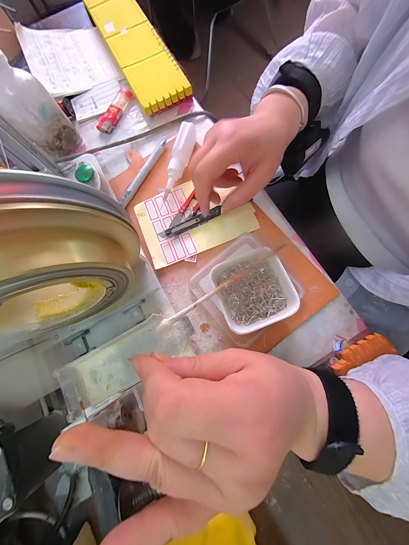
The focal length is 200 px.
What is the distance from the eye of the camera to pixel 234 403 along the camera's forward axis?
95mm

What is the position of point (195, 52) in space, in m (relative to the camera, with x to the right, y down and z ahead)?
(-0.053, -1.303, 1.202)

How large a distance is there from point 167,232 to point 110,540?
0.25m

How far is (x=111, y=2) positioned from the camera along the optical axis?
1.186ft

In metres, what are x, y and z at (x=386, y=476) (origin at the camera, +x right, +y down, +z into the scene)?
(0.125, 0.140, 0.141)

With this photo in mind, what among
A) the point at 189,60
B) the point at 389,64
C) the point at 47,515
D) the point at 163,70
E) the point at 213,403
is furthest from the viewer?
the point at 189,60

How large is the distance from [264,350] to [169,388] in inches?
6.74

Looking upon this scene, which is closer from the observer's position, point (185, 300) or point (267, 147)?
point (267, 147)

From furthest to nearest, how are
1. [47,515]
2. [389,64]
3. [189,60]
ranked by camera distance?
[189,60] → [47,515] → [389,64]

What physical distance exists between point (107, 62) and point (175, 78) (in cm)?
15.4

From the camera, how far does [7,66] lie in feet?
0.78

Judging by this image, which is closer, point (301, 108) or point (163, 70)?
point (301, 108)

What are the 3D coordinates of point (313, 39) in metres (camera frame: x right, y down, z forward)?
(0.121, -0.259, 0.224)

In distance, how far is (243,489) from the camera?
3.75 inches

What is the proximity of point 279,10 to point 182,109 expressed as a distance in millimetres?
1707

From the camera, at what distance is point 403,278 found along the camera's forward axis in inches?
7.98

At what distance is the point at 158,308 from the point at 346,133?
0.28 meters

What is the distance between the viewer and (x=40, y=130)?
0.928 ft

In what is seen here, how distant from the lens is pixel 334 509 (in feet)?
0.70

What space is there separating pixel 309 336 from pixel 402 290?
10.0 centimetres

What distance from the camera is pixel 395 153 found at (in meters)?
0.19

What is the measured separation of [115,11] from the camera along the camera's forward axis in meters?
0.36

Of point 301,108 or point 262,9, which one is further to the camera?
point 262,9
